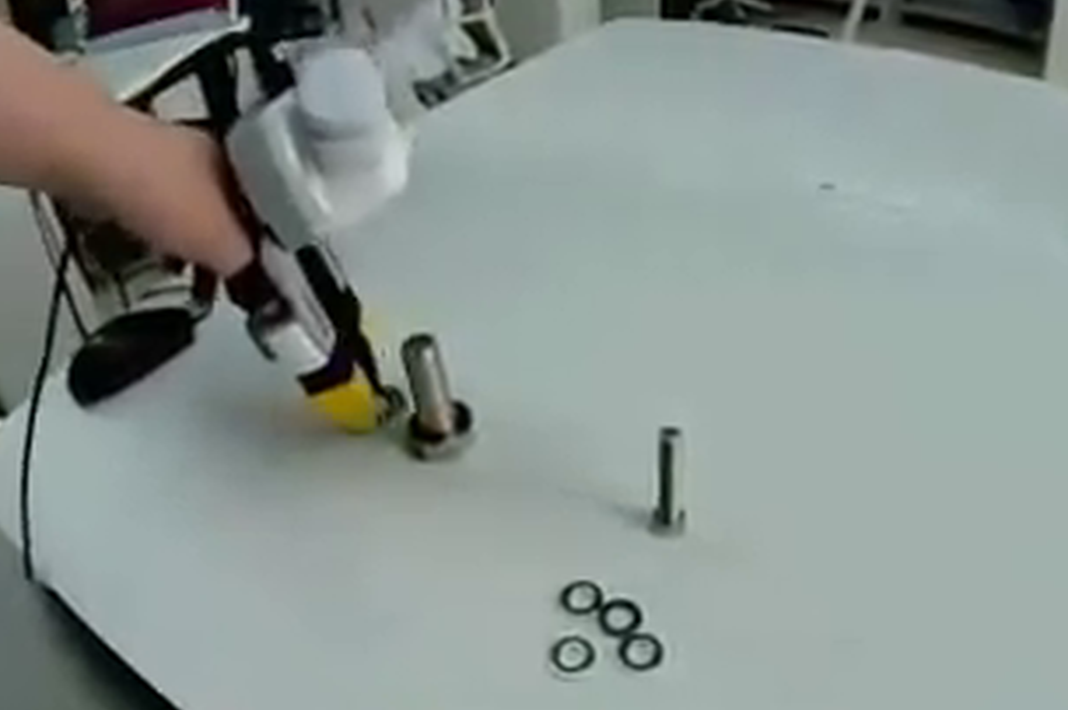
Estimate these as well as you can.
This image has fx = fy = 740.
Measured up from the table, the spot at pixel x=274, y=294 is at 0.11 metres.
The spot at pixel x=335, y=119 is 0.19 metres above the table.
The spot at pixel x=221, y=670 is 0.00 metres above the table.
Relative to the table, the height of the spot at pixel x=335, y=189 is 0.15 metres.
